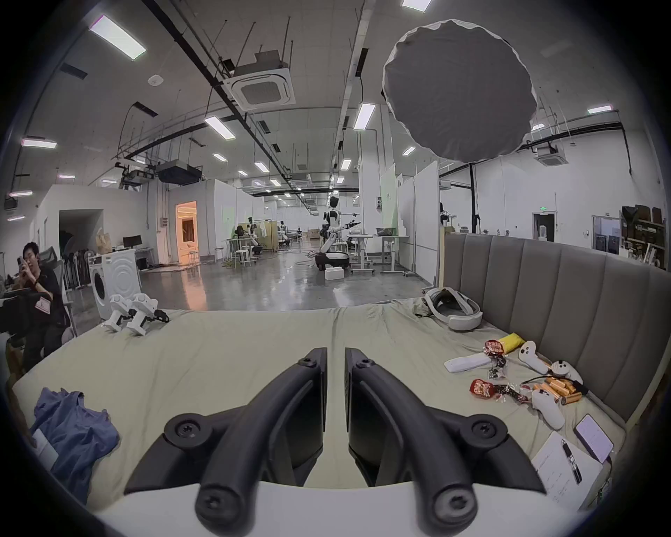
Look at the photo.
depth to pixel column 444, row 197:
25.7ft
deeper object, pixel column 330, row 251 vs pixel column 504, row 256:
Pixel column 330, row 251
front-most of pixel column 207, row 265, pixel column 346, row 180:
Pixel column 207, row 265
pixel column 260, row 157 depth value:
21.0ft
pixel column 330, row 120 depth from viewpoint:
17.7ft
